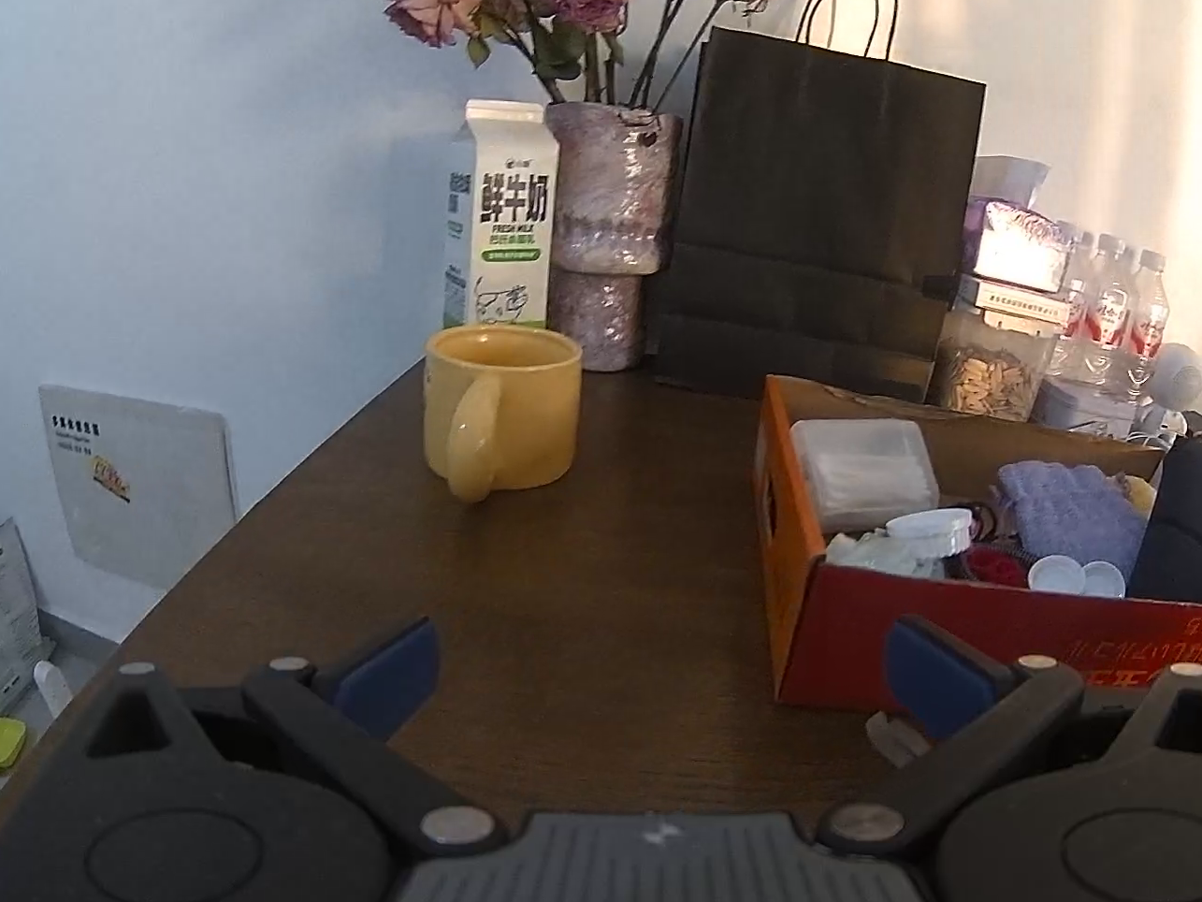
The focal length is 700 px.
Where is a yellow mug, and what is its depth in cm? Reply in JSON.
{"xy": [499, 385], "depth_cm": 37.2}
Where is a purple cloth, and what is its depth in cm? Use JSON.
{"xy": [1071, 511], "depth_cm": 34.3}
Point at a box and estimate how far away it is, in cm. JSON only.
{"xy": [832, 617], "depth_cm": 24.5}
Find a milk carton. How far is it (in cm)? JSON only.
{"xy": [499, 202], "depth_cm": 52.1}
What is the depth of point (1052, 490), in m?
0.354
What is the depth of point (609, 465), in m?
0.462
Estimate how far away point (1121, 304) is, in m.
0.649
